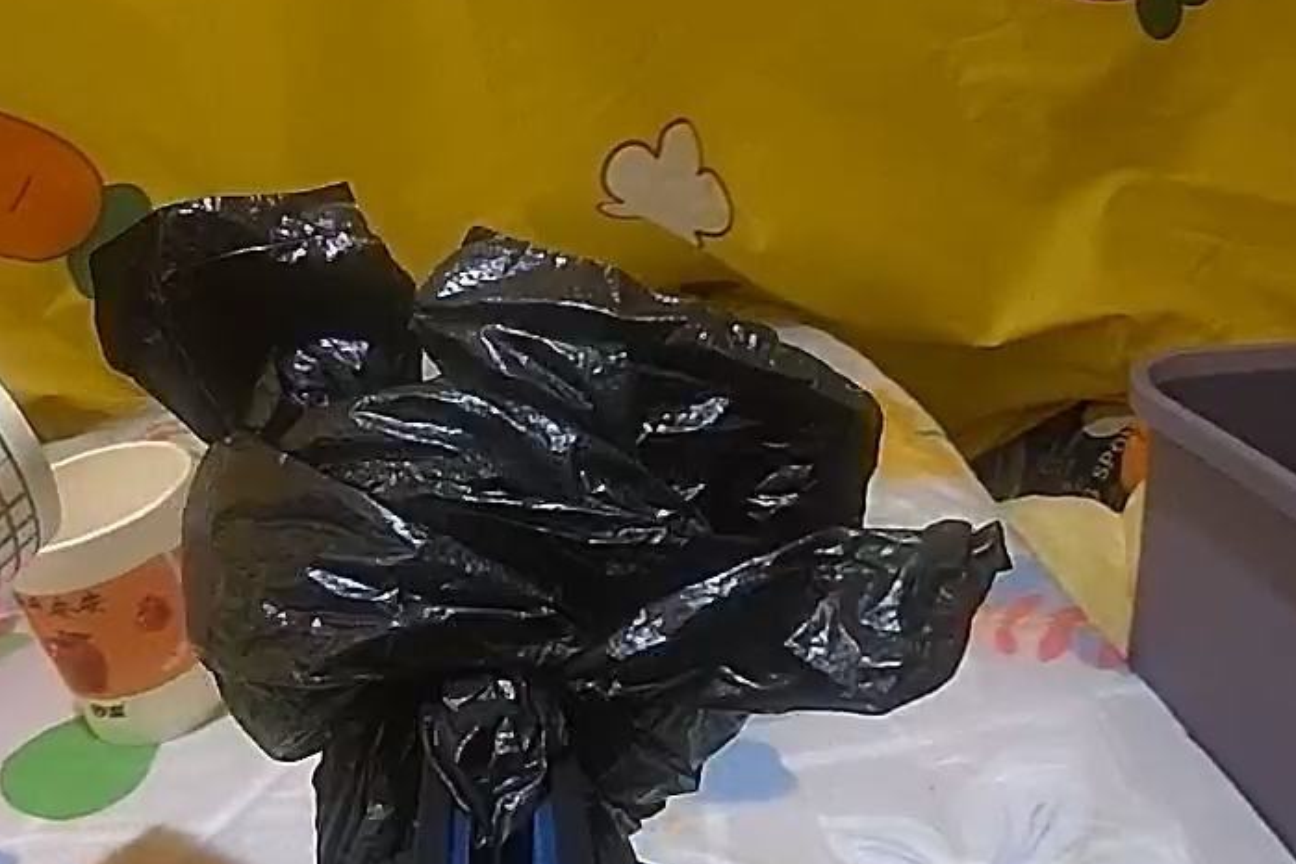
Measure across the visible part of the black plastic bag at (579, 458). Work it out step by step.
True size ≈ 7.7 cm
Edges: (186, 583), (840, 376)
Apparent size = √((840 − 186)² + (583 − 376)²) = 686 px
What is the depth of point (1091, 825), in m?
0.24
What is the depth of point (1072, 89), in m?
0.50
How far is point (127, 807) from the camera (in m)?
0.32
